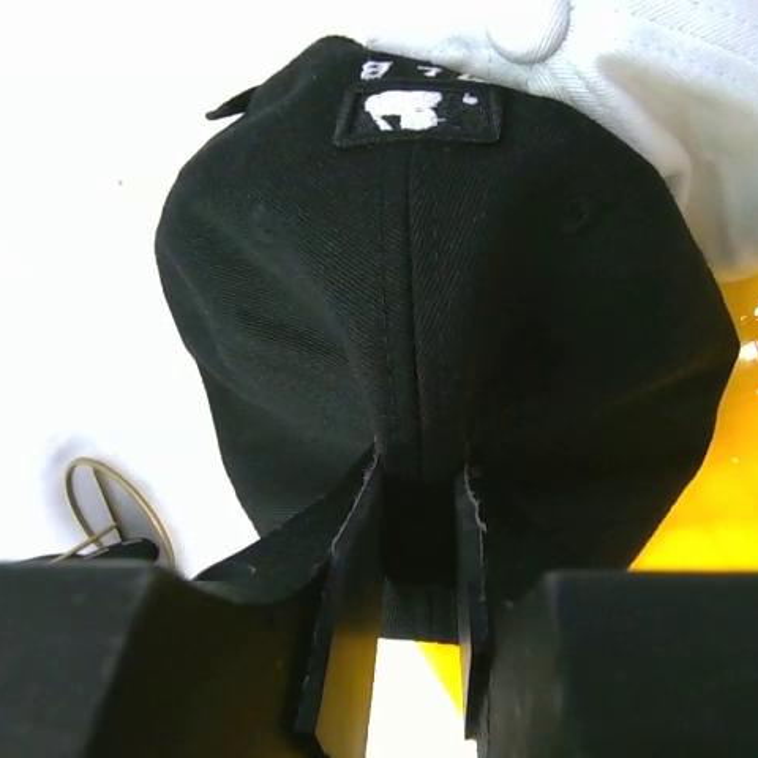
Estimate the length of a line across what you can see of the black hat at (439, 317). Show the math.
True span ≈ 13.1 cm
Edge pixels: (212, 413), (680, 216)
Apparent span = √((680 - 212)² + (413 - 216)²) = 508 px
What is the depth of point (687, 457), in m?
0.16
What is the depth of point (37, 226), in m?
0.44
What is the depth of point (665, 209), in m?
0.13
